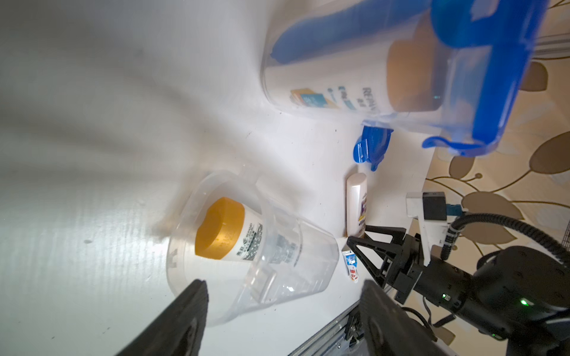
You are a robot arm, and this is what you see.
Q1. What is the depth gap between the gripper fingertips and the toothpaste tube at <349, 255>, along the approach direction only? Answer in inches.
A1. Approx. 8.1 in

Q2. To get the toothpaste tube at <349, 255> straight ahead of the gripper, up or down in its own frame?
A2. Down

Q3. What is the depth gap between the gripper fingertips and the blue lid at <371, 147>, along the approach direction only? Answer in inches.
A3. Approx. 9.4 in

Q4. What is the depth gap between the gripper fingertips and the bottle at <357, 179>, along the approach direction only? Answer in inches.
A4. Approx. 8.1 in

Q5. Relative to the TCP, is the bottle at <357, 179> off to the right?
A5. Yes

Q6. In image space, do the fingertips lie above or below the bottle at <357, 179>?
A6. Below

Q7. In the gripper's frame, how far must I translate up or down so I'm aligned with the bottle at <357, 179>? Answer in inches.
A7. Down: 2.0 in

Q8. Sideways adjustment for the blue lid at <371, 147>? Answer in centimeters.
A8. Right: 13.9 cm

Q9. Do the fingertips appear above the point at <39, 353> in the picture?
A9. Yes

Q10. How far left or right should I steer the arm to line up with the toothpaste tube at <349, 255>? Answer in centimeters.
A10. Right: 12.1 cm

